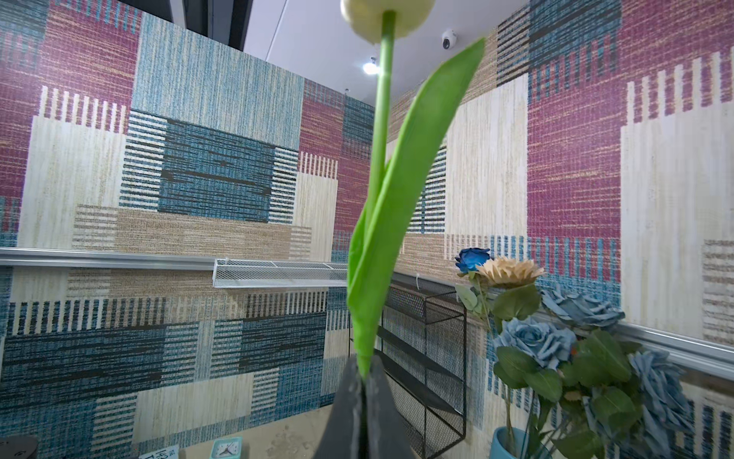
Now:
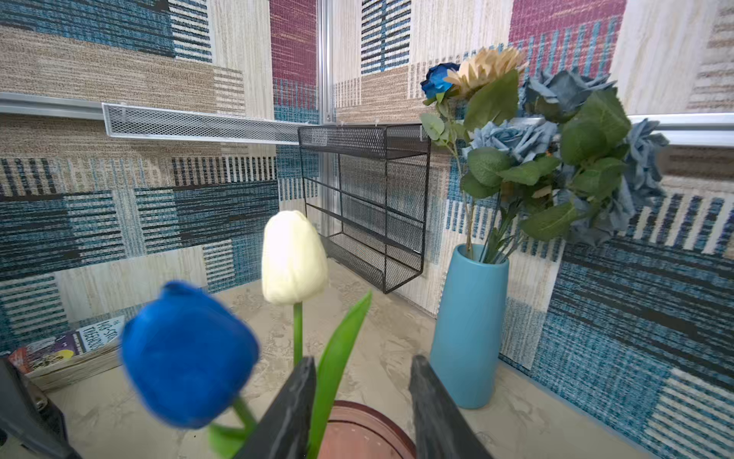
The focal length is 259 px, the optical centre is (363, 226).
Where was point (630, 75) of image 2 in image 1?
[640, 287]
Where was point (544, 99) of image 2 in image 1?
[558, 315]
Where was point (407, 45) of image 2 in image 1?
[443, 219]
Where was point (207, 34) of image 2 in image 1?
[292, 206]
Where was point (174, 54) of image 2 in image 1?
[268, 220]
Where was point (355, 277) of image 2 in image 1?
hidden
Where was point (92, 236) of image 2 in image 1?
[174, 361]
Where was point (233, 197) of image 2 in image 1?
[288, 327]
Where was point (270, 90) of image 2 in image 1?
[330, 239]
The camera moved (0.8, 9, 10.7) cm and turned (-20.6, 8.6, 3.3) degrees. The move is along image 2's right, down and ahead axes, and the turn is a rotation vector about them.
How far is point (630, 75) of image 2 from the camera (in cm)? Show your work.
In image 1: (640, 287)
Lens distortion: small, but non-square pixels can throw off triangulation
Depth ≈ 31.7 cm
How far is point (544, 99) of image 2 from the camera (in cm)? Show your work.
In image 1: (558, 315)
Lens distortion: small, but non-square pixels can throw off triangulation
Depth ≈ 26.8 cm
